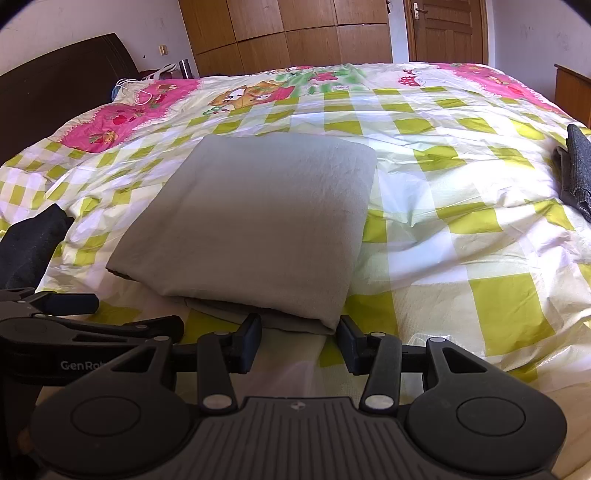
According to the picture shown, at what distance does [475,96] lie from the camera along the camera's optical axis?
0.451m

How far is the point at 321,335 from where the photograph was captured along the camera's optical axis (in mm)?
152

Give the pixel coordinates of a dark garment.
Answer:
(576, 170)

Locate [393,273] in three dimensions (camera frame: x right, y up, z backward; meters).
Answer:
(0.069, -0.014, -0.191)

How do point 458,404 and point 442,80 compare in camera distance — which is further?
point 442,80

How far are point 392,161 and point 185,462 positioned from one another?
0.330m

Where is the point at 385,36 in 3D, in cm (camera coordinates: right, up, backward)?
(70.9, 178.0, -164.7)

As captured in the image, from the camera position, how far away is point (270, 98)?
630 mm

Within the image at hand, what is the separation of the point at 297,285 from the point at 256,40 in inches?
97.44

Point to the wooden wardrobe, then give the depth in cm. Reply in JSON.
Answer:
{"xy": [295, 33], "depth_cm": 172.7}

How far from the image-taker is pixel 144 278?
190mm

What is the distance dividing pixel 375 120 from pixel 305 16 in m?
2.068

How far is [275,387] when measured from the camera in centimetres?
13.4

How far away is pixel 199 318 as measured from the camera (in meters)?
0.187

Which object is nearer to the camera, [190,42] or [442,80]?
[442,80]

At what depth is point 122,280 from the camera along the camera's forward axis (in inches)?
9.12

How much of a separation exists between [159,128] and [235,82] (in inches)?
18.29

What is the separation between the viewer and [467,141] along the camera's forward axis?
0.307 meters

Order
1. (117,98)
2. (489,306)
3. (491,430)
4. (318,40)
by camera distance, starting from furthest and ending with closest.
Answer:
(318,40)
(117,98)
(489,306)
(491,430)

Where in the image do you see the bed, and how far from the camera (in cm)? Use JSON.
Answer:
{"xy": [461, 221], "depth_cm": 21.3}
